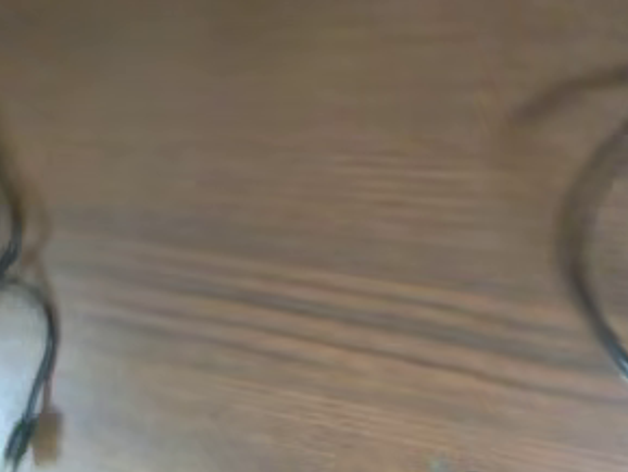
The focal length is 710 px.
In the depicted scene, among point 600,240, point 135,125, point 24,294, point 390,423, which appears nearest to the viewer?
point 600,240

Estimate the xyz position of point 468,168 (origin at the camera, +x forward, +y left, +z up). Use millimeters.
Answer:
(243, -49, 22)

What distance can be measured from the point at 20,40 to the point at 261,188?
13.5cm

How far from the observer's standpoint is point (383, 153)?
0.824 feet

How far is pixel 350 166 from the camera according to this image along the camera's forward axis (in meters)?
0.255

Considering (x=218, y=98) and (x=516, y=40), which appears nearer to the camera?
(x=516, y=40)

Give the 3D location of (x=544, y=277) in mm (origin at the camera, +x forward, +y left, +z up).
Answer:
(238, -71, -13)

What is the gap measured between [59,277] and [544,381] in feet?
0.655

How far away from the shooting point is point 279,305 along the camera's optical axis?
27.0cm

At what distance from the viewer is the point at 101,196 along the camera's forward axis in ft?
0.959

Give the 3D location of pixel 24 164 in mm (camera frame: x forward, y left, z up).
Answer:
(305, 131, 33)

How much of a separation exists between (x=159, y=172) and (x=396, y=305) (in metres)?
0.107

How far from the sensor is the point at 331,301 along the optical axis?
0.262m

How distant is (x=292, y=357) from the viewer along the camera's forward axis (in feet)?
0.887

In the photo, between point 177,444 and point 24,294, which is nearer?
point 177,444

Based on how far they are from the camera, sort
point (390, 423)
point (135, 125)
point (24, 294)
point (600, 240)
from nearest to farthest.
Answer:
point (600, 240), point (390, 423), point (135, 125), point (24, 294)

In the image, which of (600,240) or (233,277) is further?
(233,277)

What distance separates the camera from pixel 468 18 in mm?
238

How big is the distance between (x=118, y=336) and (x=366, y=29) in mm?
160

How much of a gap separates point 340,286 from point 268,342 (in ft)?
0.122

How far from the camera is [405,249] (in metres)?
0.252

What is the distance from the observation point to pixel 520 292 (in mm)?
241

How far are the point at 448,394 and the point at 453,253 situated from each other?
49 millimetres
